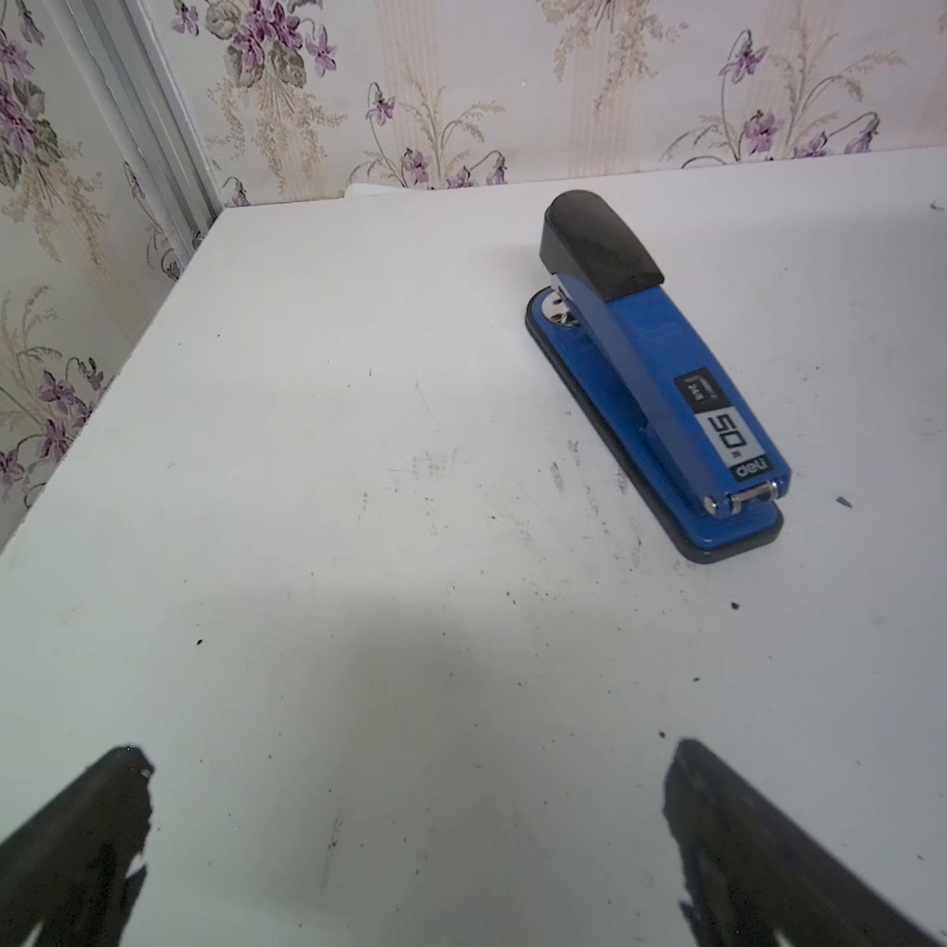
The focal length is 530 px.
Centering the tool tip on the blue stapler calls for a sideways translation of 9 cm right.
Moving straight along its axis, the tool tip reaches the level of the blue stapler after 11 cm.
